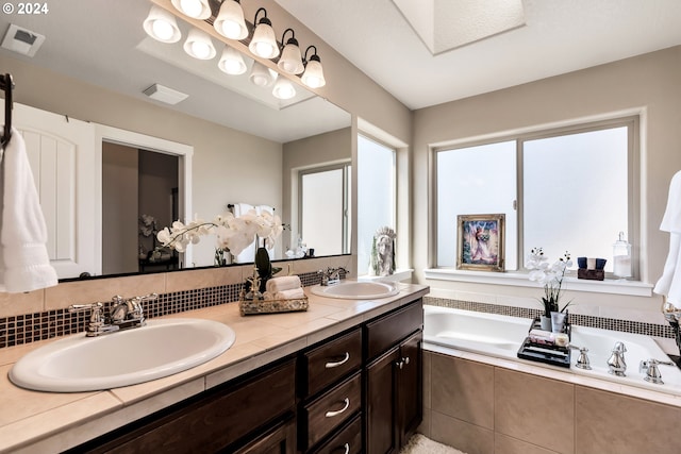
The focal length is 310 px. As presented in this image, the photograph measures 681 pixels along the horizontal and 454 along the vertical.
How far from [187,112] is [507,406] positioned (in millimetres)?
2133

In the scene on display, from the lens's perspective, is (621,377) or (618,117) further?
(618,117)

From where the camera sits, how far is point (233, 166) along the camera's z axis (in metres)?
1.49

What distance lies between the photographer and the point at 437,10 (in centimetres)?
202

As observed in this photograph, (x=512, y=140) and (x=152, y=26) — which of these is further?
(x=512, y=140)

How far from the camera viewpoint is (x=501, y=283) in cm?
257

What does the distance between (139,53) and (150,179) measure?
470 mm

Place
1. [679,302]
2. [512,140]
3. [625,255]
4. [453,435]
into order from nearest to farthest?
1. [679,302]
2. [453,435]
3. [625,255]
4. [512,140]

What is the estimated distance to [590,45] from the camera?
201cm

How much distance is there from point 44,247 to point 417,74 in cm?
245

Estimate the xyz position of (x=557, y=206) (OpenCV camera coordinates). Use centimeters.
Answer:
(177, -16, 252)

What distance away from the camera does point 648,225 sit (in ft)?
6.82

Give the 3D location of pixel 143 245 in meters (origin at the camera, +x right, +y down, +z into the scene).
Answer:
(-0.74, 0.07, 1.15)

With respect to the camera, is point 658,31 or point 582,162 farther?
point 582,162

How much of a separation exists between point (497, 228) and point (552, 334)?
42.2 inches

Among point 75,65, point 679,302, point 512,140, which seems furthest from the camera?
point 512,140

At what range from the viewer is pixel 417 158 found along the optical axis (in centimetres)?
307

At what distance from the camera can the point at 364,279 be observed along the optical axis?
2.43 meters

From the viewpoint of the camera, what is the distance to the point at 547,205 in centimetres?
256

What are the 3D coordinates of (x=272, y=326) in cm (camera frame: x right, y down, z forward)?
(-23, 34, 104)

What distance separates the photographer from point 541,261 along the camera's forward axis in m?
2.06

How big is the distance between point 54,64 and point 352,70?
1723mm

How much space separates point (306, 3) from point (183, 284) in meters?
1.55
